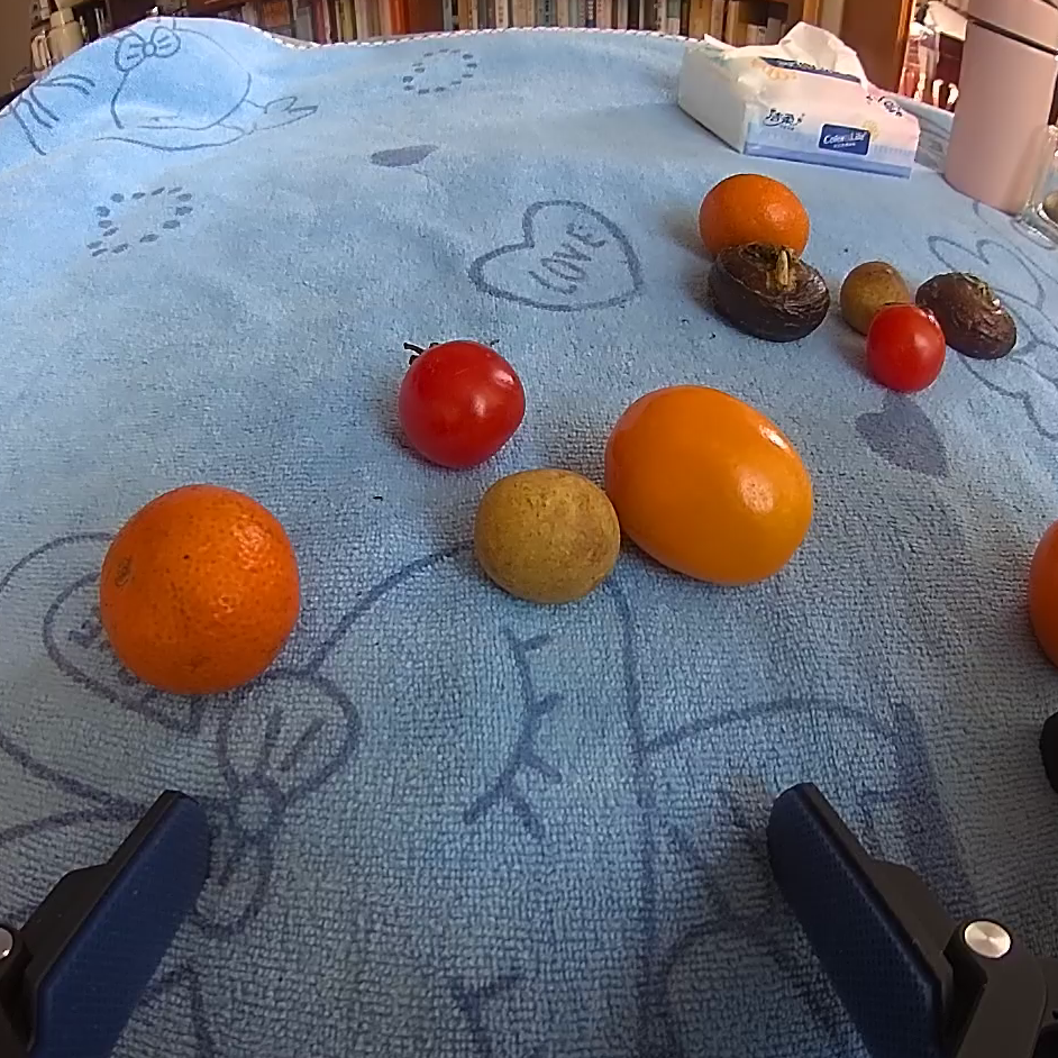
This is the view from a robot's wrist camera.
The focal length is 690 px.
Input: With image rows numbered from the top starting at zero, is the row number of the large glossy orange fruit seen at (200, 575) smaller than that of the red tomato seen at (462, 393)?
Output: no
Input: To swap the large glossy orange fruit seen at (200, 575) and the red tomato seen at (462, 393), which way should someone at the camera slide the large glossy orange fruit seen at (200, 575), left or right?
Output: right
Input: After rotating the image 360 degrees, does the red tomato seen at (462, 393) appear to the left of the large glossy orange fruit seen at (200, 575)?
Output: no
